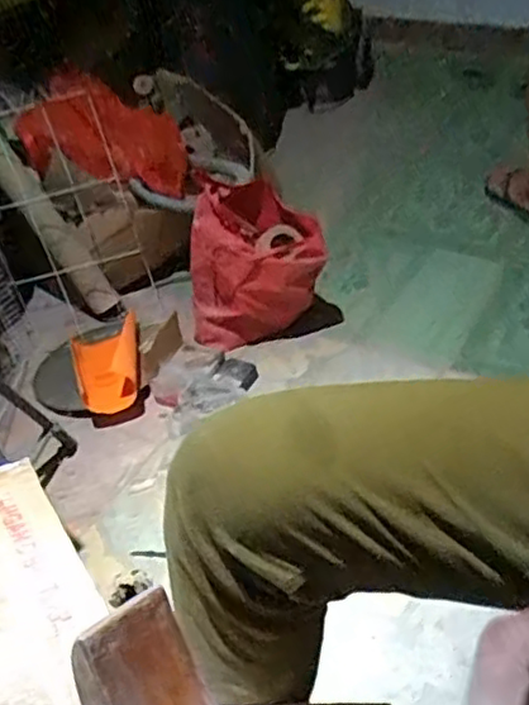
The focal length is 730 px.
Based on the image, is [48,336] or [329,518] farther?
[48,336]

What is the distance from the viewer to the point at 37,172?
1.700 meters

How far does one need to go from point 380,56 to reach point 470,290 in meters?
1.181

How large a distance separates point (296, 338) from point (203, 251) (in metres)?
0.255

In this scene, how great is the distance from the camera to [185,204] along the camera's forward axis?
5.272ft

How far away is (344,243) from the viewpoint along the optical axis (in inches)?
68.25

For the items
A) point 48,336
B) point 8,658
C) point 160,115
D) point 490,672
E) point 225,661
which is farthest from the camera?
point 160,115

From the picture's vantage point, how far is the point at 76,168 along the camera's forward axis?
1499 millimetres

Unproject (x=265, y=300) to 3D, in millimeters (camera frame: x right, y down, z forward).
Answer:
(3, -97, 1445)

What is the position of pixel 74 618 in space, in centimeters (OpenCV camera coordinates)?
(-16.2, 22.5, 60.3)

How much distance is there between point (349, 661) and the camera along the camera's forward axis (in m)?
0.977

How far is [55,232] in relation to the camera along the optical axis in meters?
1.540

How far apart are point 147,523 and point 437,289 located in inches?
32.64

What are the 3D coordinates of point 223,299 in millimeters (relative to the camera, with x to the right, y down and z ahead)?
(-78, -98, 1436)

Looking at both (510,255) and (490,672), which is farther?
(510,255)

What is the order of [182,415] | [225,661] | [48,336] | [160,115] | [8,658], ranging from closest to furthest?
[225,661], [8,658], [182,415], [48,336], [160,115]

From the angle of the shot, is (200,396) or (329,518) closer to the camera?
(329,518)

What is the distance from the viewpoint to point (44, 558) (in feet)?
2.155

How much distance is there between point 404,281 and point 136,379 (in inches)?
25.49

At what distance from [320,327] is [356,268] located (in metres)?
0.192

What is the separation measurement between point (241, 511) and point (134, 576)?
674 mm

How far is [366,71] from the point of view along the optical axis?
8.131 ft

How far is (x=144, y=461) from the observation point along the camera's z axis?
52.42 inches
